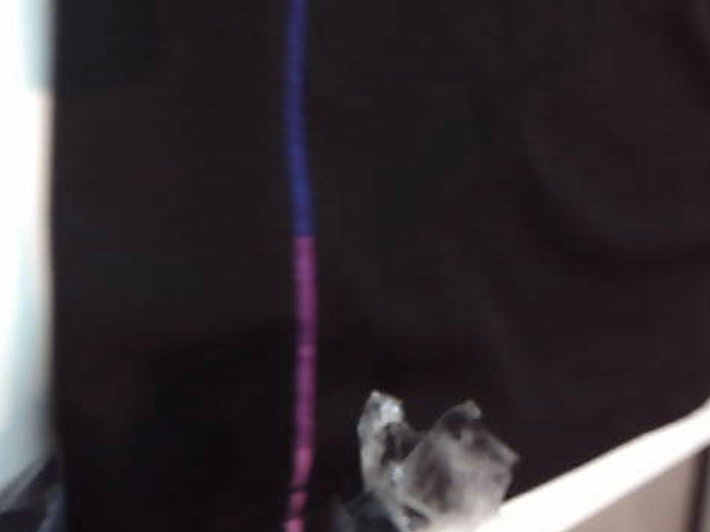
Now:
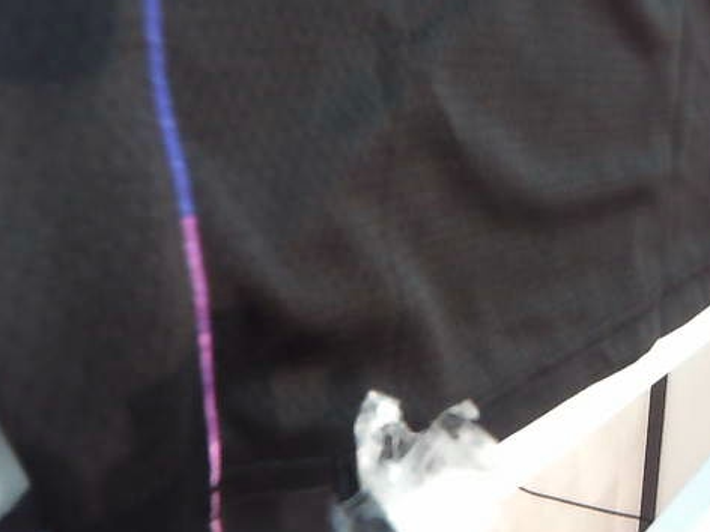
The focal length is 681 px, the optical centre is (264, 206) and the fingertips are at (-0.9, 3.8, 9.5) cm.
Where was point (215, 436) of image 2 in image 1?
[306, 443]
